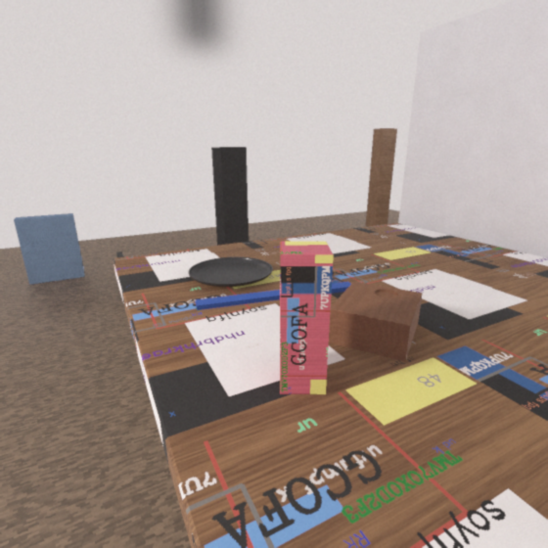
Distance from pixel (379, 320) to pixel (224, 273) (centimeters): 30.6
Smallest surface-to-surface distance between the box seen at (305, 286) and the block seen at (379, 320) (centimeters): 5.0
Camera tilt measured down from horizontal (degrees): 20
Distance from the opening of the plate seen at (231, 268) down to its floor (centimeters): 1.0
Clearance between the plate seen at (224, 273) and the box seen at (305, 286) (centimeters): 20.2
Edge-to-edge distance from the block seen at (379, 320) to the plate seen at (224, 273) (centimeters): 14.6
